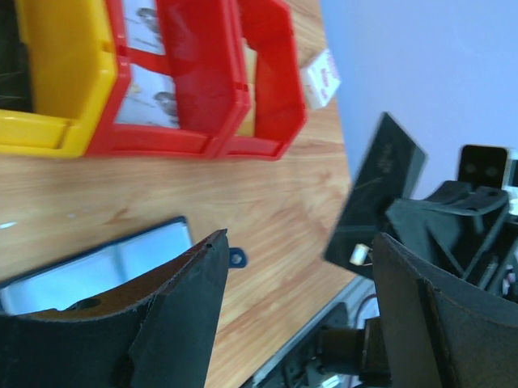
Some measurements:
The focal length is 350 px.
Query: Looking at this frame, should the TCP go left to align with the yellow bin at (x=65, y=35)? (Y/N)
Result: Y
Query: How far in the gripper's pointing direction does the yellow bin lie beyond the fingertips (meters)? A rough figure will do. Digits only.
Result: 0.13
